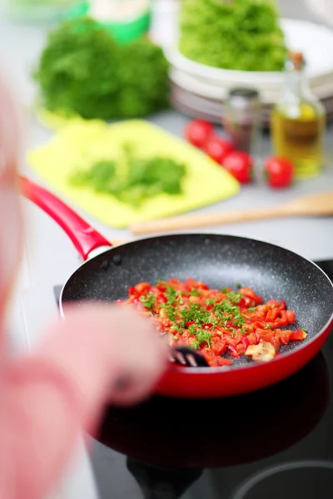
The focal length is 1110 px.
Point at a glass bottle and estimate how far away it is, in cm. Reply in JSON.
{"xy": [299, 121], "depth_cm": 141.7}
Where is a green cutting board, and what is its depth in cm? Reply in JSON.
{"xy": [146, 145], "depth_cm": 152.7}
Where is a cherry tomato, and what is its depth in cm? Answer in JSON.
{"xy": [240, 165], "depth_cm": 142.1}
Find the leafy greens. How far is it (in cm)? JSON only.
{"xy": [101, 74], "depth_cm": 158.8}
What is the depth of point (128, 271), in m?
1.155
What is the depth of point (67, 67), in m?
1.567
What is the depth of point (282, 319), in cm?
108.1
